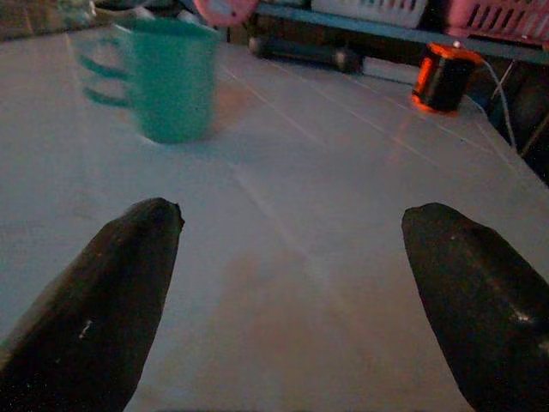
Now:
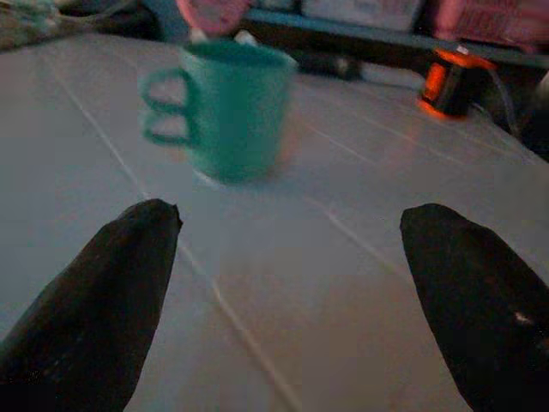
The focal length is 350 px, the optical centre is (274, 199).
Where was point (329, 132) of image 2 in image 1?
[292, 114]
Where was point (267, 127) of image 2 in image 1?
[193, 94]
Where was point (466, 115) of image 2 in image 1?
[456, 111]
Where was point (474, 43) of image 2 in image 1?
[490, 40]
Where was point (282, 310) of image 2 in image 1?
hidden
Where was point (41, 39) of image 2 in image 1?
[74, 27]
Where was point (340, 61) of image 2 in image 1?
[338, 54]
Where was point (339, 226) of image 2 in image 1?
[244, 186]
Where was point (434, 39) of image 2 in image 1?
[443, 36]
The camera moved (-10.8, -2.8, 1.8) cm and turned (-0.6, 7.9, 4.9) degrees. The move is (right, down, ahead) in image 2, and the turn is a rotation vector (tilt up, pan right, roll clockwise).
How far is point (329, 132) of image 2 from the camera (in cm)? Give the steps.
Match in image 1: (292, 114)
Lens distortion: small
Without the rotation = (292, 114) rotated by (0.6, -7.9, -4.9) degrees = (236, 111)
Disparity in x = 236 - 329 = -93 px
Pixels from centre = 236 - 274 = -38 px
Depth = (focal length * move right - pixels from centre * move ahead) / disparity = (350 * (-10.8) - (-38) * 1.8) / (-93) = (-3780 - (-68.4)) / (-93) = -3711.6 / (-93) = 39.9 cm
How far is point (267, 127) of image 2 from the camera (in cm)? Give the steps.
Match in image 1: (193, 94)
Lens distortion: small
Without the rotation = (193, 94) rotated by (0.6, -7.9, -4.9) degrees = (130, 95)
Disparity in x = 130 - 267 = -137 px
Pixels from centre = 130 - 274 = -144 px
Depth = (focal length * move right - pixels from centre * move ahead) / disparity = (350 * (-10.8) - (-144) * 1.8) / (-137) = (-3780 - (-259.2)) / (-137) = -3520.8 / (-137) = 25.7 cm
